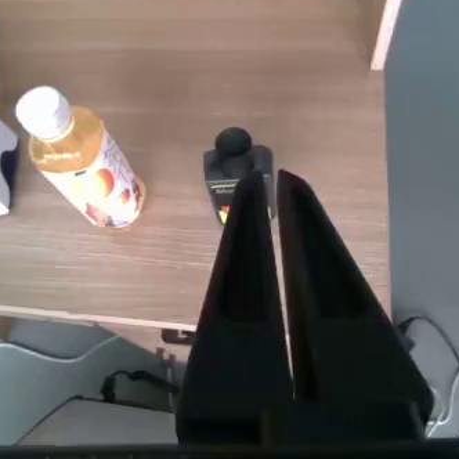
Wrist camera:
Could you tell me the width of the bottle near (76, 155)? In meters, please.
0.070 meters.
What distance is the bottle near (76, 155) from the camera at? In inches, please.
15.6 inches.
